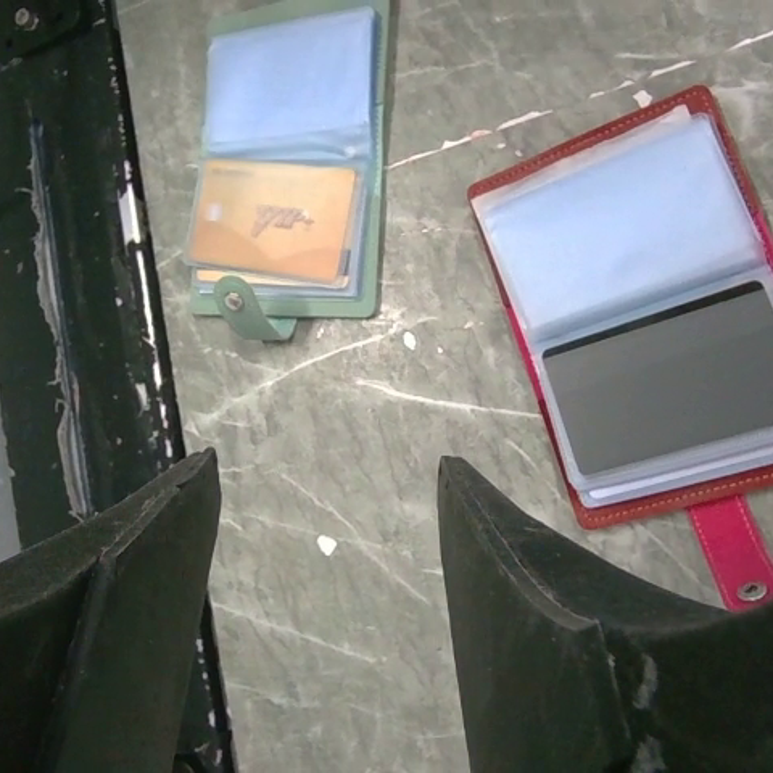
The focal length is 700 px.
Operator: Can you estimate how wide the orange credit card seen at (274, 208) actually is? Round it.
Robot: 6 cm
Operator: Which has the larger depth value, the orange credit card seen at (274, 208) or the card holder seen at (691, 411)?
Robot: the orange credit card
